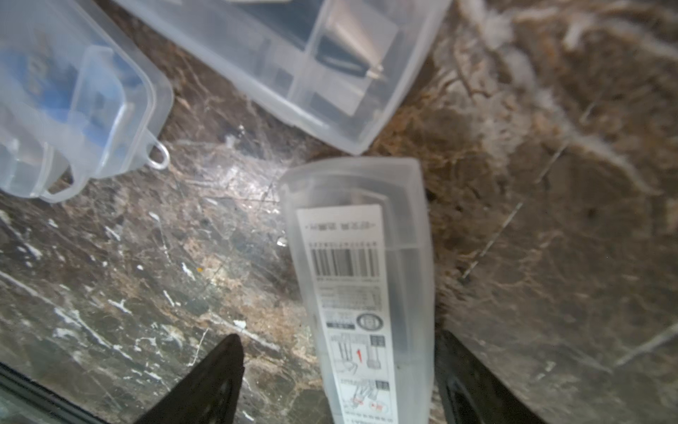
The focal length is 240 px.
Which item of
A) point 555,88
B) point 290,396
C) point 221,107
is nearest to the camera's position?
point 555,88

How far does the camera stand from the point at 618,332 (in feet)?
0.270

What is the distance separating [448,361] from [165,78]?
0.434 ft

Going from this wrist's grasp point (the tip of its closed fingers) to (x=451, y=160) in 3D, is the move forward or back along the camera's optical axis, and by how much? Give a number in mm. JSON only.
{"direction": "back", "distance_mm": 23}

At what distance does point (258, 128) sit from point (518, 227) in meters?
0.090

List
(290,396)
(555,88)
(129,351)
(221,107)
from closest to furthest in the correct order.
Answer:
(555,88), (221,107), (290,396), (129,351)

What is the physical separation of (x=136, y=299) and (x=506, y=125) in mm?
190

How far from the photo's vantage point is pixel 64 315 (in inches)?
6.38

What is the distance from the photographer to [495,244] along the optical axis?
0.079 m

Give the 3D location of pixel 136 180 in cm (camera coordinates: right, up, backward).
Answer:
(-8.6, 1.2, -10.1)

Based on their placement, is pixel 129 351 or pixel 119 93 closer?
pixel 119 93

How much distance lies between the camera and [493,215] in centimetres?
7.6

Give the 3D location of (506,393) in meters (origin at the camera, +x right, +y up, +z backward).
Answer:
(0.045, -0.046, -0.064)

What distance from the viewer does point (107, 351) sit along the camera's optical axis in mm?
170

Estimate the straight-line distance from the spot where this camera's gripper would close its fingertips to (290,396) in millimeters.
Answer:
77

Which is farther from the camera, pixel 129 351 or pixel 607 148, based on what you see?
pixel 129 351

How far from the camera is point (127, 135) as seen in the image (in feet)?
0.251

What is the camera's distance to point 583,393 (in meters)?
0.096

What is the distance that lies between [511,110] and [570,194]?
0.030m

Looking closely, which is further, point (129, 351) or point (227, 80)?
point (129, 351)

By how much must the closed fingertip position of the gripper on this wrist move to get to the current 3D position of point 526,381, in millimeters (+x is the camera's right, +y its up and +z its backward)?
(78, -16, -4)

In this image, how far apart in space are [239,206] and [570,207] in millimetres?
111

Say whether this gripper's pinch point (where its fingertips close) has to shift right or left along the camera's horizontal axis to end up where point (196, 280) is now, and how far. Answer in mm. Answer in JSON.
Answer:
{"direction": "left", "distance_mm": 71}

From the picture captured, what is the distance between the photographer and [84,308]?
0.153 m

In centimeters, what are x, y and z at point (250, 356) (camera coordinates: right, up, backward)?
(-4.9, -7.7, -13.5)

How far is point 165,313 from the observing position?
13.6 centimetres

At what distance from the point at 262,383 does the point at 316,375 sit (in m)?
0.040
